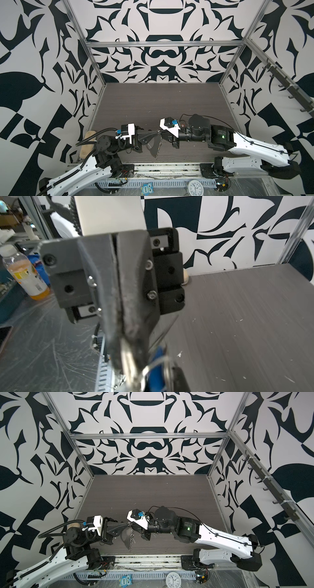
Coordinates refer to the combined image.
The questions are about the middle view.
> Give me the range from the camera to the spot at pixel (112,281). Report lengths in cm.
about 7.9 cm
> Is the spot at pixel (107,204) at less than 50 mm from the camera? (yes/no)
no
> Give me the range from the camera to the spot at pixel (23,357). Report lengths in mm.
about 488 mm
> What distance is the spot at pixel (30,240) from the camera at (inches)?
about 36.9 in
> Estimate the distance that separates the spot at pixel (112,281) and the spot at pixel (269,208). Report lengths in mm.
about 766 mm
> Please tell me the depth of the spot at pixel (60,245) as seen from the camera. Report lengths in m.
about 0.102 m
